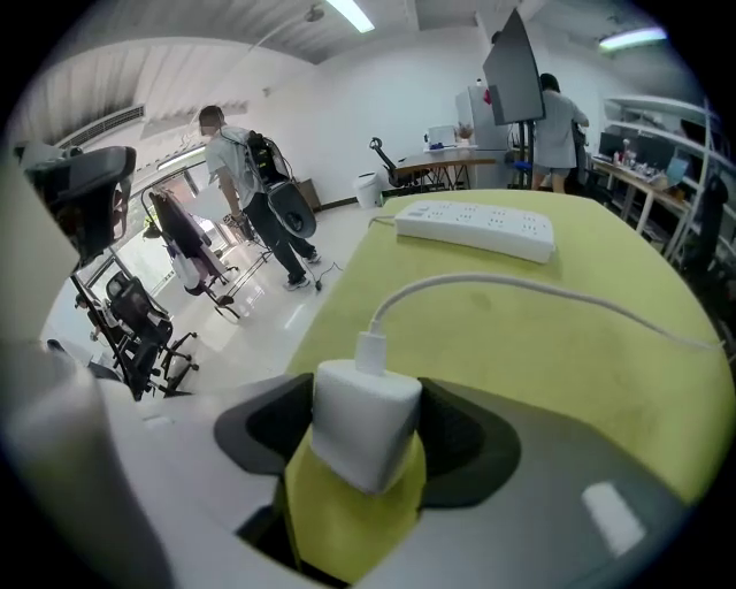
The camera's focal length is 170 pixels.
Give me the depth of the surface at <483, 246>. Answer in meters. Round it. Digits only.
0.19
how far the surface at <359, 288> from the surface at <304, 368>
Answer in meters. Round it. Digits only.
0.11
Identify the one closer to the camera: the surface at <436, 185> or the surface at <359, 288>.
surface at <359, 288>
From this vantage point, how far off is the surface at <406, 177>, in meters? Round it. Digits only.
2.25
